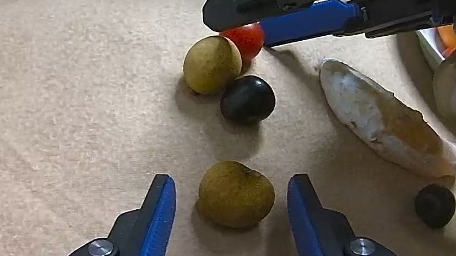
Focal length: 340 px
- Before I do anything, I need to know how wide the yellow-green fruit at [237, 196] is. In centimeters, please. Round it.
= 3
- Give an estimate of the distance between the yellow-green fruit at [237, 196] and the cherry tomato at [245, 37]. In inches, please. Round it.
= 3
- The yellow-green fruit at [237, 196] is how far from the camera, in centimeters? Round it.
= 12
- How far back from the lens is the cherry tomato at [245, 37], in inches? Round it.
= 7
